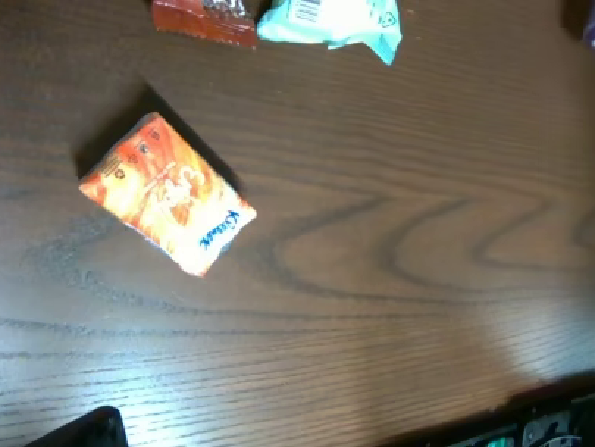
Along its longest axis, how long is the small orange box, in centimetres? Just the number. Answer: 7.3
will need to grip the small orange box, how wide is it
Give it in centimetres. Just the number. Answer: 4.8
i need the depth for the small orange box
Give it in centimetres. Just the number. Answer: 23.7
